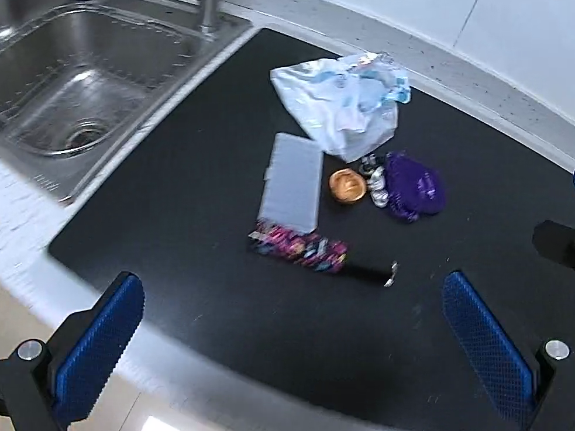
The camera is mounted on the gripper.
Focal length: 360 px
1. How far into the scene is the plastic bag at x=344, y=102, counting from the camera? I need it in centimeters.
37.1 centimeters
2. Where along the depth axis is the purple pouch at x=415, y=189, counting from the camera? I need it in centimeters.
36.6 centimeters
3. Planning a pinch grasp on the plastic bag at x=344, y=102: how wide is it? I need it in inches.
5.3 inches
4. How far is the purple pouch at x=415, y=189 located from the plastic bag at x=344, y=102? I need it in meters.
0.120 meters
